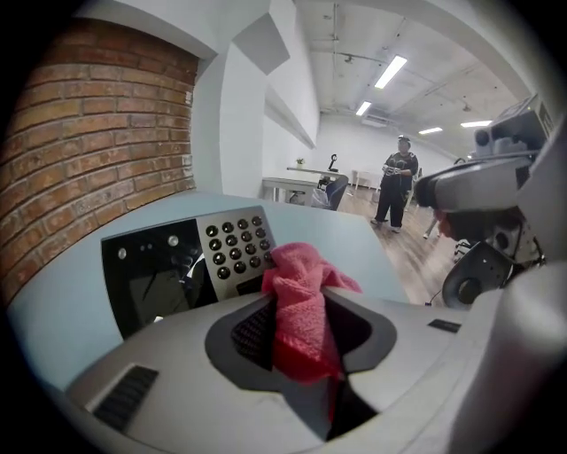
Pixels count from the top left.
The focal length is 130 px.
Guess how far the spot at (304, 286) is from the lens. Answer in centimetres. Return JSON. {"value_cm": 8.7}
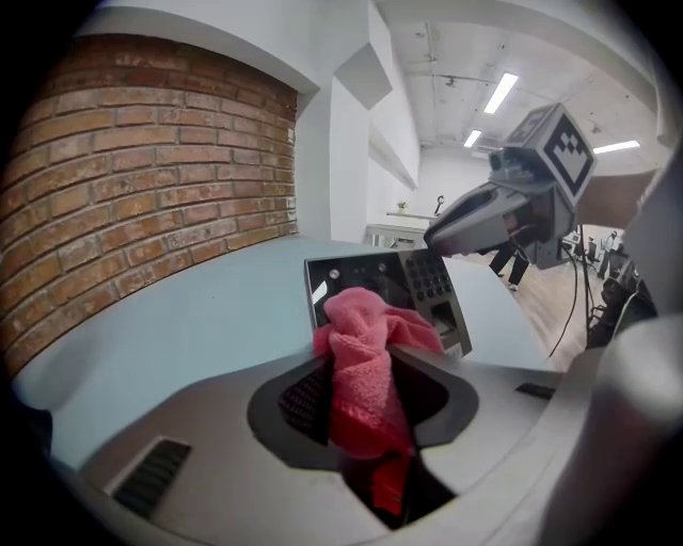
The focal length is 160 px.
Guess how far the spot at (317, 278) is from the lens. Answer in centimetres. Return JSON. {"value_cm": 12.5}
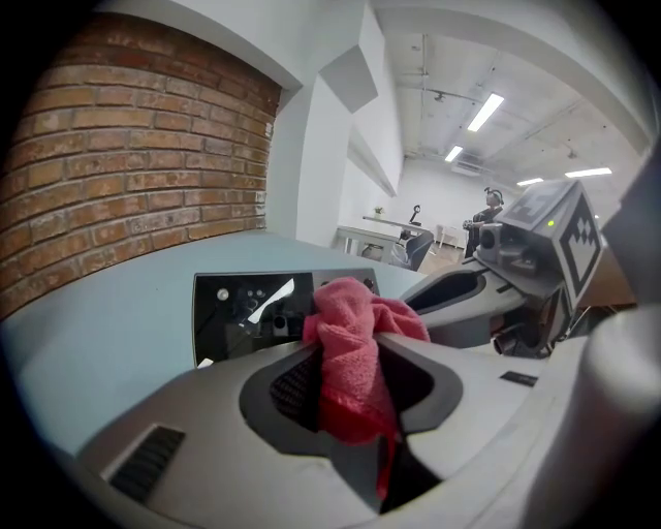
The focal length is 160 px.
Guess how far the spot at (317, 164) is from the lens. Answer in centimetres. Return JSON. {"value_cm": 62.4}
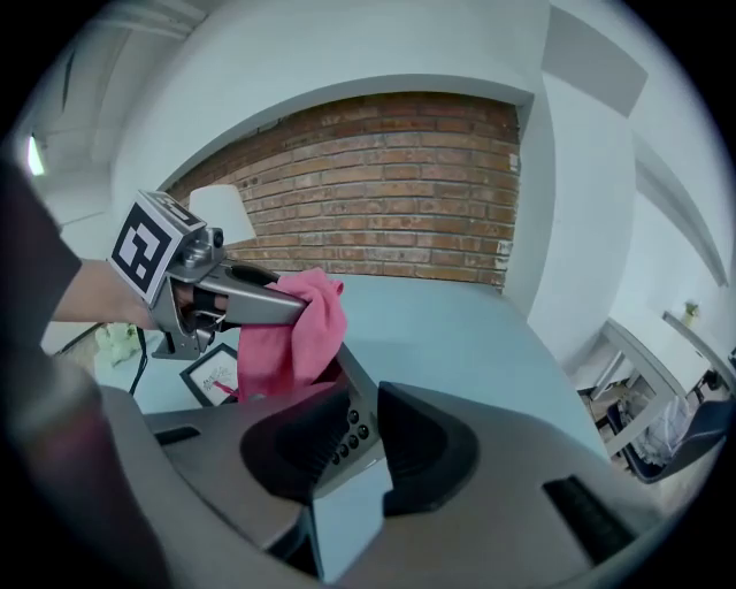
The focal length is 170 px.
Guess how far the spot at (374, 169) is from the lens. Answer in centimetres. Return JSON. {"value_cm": 51.5}
